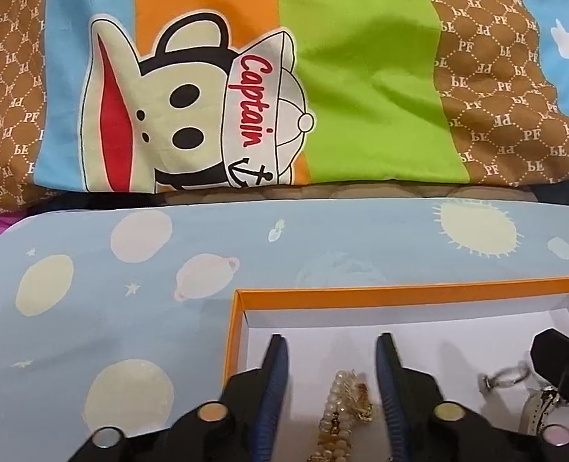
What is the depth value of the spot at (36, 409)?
5.8 inches
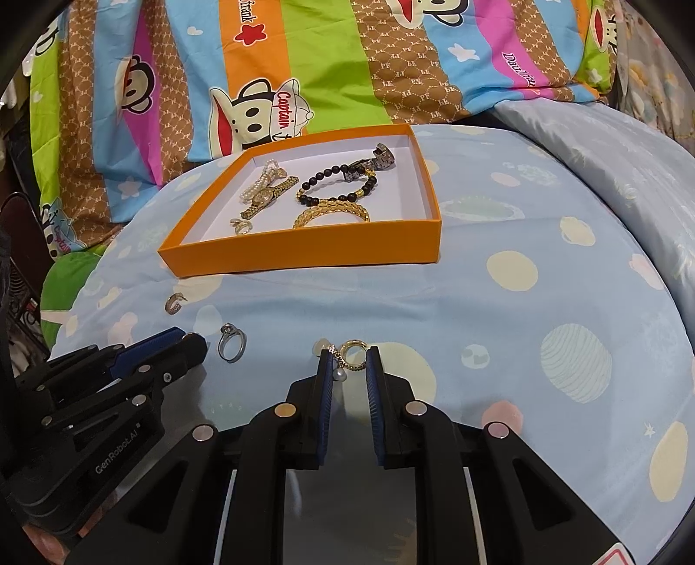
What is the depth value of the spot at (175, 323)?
6.6 inches
